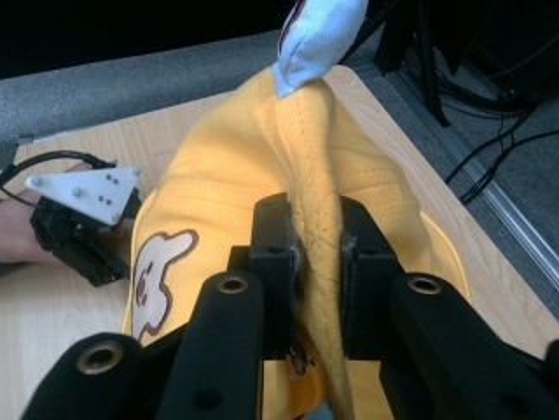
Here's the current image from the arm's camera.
please estimate depth for pixel (x=72, y=79)
Answer in a sentence. -> The camera depth at pixel (x=72, y=79) is 1374 millimeters.
Between pixel (x=72, y=79) and pixel (x=142, y=118), how far is it? Answer in a sentence. -> Taking depth into account, pixel (x=142, y=118) and pixel (x=72, y=79) are 1075 millimeters apart.
Could you estimate how far pixel (x=142, y=118) is from the camera? Answer in a sentence. -> The range from the camera to pixel (x=142, y=118) is 533 millimeters.
What's the as-the-crow-flies distance from pixel (x=455, y=163) to pixel (x=60, y=342)? Answer in a sentence. -> The straight-line distance between pixel (x=455, y=163) and pixel (x=60, y=342) is 1340 millimeters.
Not the pixel distance, the real one: how far is pixel (x=544, y=142) from pixel (x=411, y=310)? Answer in a sentence. -> distance from pixel (x=544, y=142) to pixel (x=411, y=310) is roughly 1710 millimeters
Depth ordering question: pixel (x=411, y=310) in front of pixel (x=110, y=296) relative to the camera? True or false? -> True.
